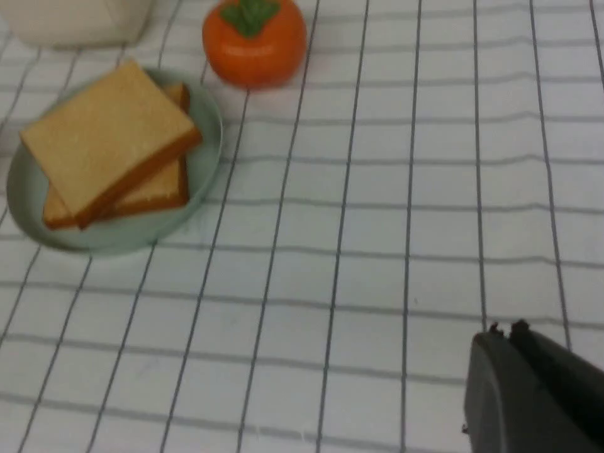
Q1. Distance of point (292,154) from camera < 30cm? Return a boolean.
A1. false

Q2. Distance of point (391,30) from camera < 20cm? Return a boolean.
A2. false

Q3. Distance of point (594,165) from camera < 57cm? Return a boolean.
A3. true

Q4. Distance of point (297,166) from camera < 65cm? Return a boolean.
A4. true

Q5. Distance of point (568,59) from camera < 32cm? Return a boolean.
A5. false

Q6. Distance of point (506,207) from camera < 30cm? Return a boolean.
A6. false

